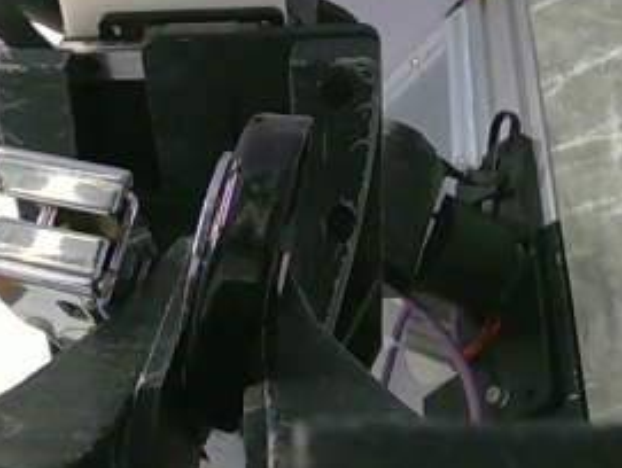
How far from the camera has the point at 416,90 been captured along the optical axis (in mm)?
793

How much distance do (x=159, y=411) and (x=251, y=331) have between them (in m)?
0.027

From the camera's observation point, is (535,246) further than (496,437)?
Yes

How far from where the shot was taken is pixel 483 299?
21.51 inches

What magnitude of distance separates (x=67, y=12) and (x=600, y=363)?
0.358 m

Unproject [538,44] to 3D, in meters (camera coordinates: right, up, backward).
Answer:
(0.164, 0.138, -0.654)

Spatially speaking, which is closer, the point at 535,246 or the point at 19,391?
the point at 19,391

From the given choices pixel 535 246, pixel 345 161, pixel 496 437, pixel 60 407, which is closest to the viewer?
pixel 496 437

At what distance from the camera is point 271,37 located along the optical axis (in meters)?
0.218

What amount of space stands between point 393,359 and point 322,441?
62.4 cm

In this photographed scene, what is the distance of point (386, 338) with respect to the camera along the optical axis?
2.221 feet

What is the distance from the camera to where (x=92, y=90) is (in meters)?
0.232

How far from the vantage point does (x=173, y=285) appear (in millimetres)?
118

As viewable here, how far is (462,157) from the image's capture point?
0.682 meters

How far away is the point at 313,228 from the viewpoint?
0.721 feet

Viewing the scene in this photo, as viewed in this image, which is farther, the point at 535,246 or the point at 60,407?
the point at 535,246

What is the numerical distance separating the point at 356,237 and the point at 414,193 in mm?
283

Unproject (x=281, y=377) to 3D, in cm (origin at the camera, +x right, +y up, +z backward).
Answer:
(-0.3, -1.4, -9.0)

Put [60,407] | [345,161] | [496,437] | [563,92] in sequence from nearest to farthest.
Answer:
1. [496,437]
2. [60,407]
3. [345,161]
4. [563,92]

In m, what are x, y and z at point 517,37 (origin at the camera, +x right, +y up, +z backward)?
(0.155, 0.149, -0.679)

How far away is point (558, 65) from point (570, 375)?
227 mm

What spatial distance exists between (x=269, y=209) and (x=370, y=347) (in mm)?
164

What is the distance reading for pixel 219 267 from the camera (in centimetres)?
11.2
